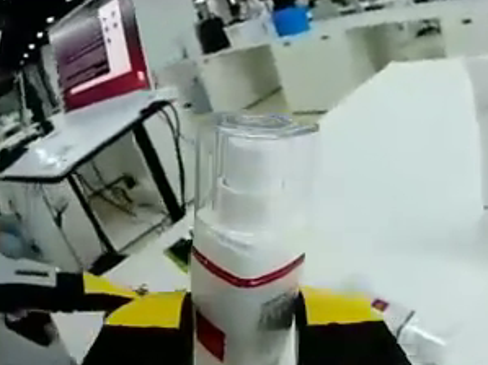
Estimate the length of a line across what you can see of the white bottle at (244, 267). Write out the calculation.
Real size ≈ 3.1 cm
Endpoints: (191, 264), (301, 272)
Size in pixels = sqrt((301 - 191)^2 + (272 - 264)^2) = 110 px
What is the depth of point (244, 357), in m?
0.094
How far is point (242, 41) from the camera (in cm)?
348.1
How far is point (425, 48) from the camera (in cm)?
401.4
